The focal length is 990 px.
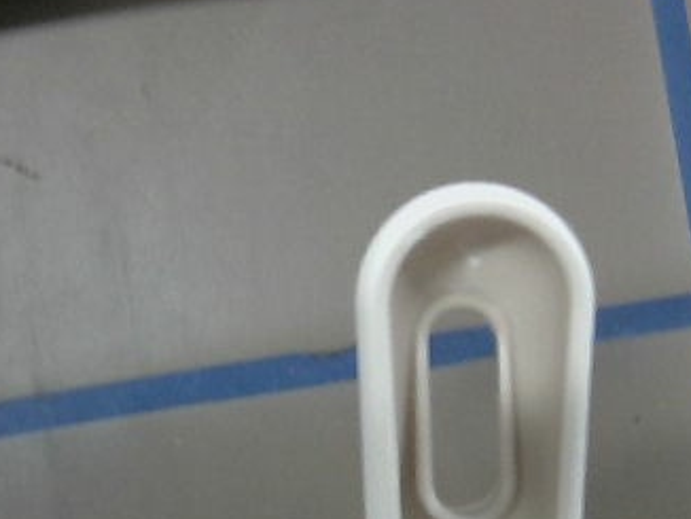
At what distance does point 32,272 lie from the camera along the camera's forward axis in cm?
27.4

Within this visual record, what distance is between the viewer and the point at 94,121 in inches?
10.96

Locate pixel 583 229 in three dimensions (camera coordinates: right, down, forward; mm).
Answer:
(67, -8, 276)

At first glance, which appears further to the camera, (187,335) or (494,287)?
(187,335)

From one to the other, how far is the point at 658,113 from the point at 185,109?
5.20 inches

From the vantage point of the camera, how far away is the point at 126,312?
27.3 cm

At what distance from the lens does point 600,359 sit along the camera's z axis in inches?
10.73

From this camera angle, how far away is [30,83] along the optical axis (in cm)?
27.9

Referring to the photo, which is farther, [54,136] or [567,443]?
[54,136]

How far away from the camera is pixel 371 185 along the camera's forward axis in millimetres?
277

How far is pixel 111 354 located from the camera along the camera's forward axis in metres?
0.27

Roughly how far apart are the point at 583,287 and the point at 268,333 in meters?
0.15

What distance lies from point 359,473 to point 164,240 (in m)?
0.08

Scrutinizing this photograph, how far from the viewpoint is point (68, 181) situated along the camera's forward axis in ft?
0.91

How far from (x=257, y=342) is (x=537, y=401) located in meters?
0.14

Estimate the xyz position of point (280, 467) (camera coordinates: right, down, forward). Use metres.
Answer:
(-0.018, 0.057, 0.269)

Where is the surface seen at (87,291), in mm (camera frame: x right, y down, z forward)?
(-70, 9, 274)

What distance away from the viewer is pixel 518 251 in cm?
13.3

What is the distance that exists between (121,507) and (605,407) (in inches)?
5.35

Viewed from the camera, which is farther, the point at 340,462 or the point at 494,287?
the point at 340,462

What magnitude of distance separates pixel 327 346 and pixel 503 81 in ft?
0.29
